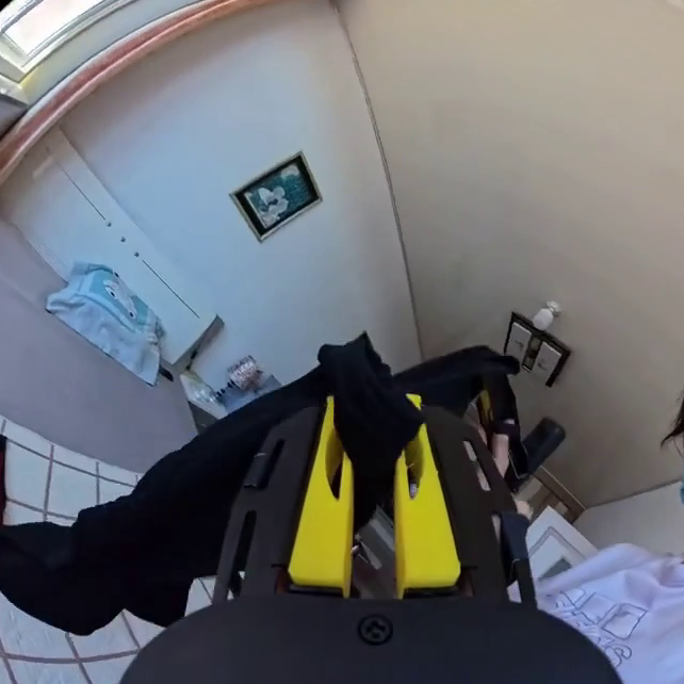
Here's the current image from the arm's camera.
what depth is the point at x=192, y=179 at
Round it. -> approximately 1.9 meters
Which is at less depth: the point at x=376, y=326 or the point at x=324, y=147? -> the point at x=324, y=147
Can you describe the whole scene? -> This is a tilted, wide-angle view of an indoor room, with a black and yellow gripper pinching dark cloth in the foreground. Behind it are pale walls with a framed flower picture and a wall switch plate, along with a light blue item draped near a white cabinet or door. White tiles show at the lower left, and part of a person in a light-coloured top is visible at the right edge.
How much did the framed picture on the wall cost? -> The photo gives no sign of what the framed picture cost, so I can't tell.
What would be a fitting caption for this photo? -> A gripper with yellow fingers holds a piece of black fabric in a room with pale walls.
Which one is closer up, the light blue garment located at x=108, y=315 or the point at x=602, y=346? -> the light blue garment located at x=108, y=315
